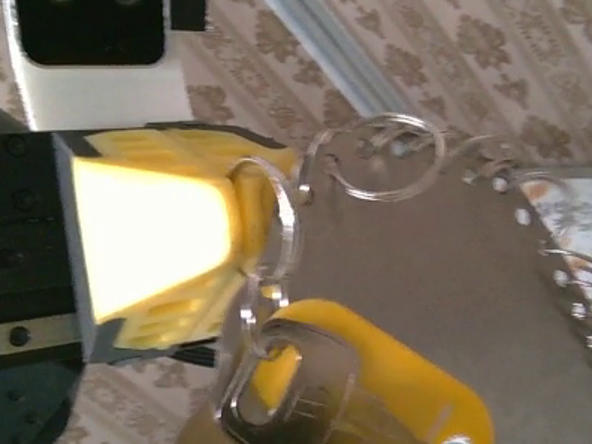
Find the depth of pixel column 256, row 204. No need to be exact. 11 cm
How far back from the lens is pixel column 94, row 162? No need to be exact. 12 cm
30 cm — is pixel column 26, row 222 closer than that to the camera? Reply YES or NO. YES
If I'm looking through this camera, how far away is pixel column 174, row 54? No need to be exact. 18 cm
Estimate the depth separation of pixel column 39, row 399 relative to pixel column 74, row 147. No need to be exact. 11 cm
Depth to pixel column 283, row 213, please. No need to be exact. 11 cm
